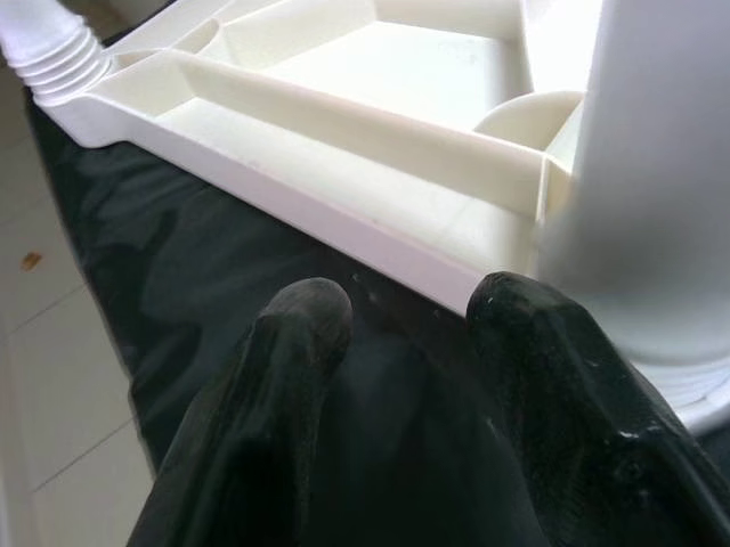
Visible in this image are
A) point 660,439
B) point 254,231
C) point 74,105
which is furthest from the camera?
point 74,105

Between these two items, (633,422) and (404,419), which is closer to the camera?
(633,422)

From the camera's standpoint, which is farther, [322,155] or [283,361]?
[322,155]

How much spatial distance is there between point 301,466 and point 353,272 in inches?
4.41

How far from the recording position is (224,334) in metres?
0.177

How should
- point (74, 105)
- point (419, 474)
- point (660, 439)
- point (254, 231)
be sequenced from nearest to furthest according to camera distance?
point (660, 439) < point (419, 474) < point (254, 231) < point (74, 105)

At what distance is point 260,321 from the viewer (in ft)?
0.253

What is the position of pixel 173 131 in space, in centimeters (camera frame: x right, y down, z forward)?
(-9.6, -7.0, 22.7)

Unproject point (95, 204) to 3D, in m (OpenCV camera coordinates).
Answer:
(-0.153, -0.039, 0.258)

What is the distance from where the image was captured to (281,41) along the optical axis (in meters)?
0.280

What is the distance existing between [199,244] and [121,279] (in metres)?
0.041

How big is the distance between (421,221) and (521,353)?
0.105 metres

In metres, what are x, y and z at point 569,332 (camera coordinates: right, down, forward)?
(0.029, 0.008, 0.067)

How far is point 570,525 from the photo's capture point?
0.063 meters

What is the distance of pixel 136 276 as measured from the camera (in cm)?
21.3

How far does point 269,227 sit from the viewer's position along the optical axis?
0.204 meters

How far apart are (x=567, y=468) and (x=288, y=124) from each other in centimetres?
21.4

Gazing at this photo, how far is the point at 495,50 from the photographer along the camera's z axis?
231 millimetres

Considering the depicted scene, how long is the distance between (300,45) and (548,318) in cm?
26.8

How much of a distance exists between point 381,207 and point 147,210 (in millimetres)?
134

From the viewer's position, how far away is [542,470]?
0.068 metres

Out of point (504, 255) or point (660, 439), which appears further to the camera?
point (504, 255)

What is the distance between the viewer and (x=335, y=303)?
9.1cm
